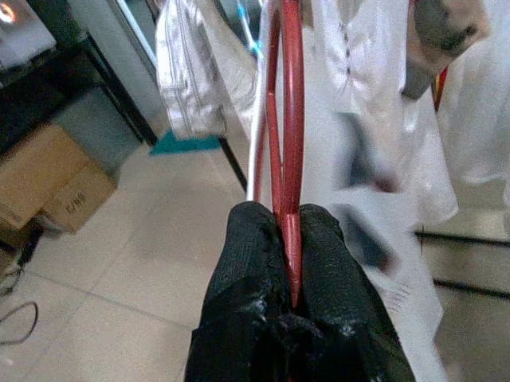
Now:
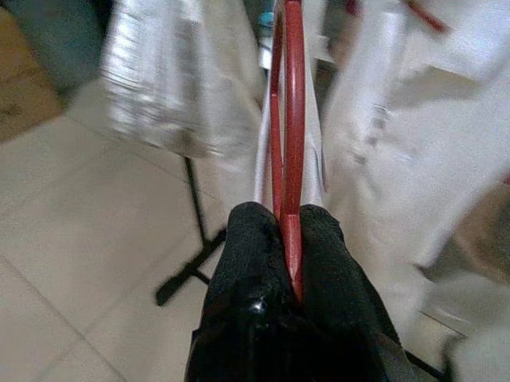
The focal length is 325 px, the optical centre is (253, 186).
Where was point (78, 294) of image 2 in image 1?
[175, 304]
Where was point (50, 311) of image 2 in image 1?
[159, 324]
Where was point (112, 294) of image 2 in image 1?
[202, 295]
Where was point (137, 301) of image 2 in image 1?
hidden
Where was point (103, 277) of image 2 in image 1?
[191, 286]
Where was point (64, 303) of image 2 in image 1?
[168, 315]
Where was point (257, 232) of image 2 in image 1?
on the gripper
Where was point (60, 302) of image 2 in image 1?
[164, 315]
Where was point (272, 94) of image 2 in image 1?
on the gripper
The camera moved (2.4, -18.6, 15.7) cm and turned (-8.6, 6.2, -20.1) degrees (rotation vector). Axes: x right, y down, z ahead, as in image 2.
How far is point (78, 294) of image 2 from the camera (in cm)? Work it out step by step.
Same point in image 1: (175, 304)
Lens distortion: small
Without the rotation = (175, 304) rotated by (8.6, -6.2, 20.1) degrees = (113, 216)
Parallax in y = 216 - 294 = -78 px
Pixels from centre = 216 - 186 = 30 px
Depth = (focal length * move down - pixels from centre * move ahead) / parallax = (325 * (-18.6) - 30 * 15.7) / (-78) = (-6045 - 471) / (-78) = -6516 / (-78) = 83.5 cm
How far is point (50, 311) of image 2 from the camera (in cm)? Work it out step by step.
Same point in image 1: (159, 324)
Lens distortion: small
Without the rotation = (159, 324) rotated by (8.6, -6.2, 20.1) degrees = (91, 229)
Parallax in y = 229 - 311 = -82 px
Pixels from centre = 229 - 186 = 43 px
Depth = (focal length * move down - pixels from centre * move ahead) / parallax = (325 * (-18.6) - 43 * 15.7) / (-82) = (-6045 - 675.1) / (-82) = -6720.1 / (-82) = 82.0 cm
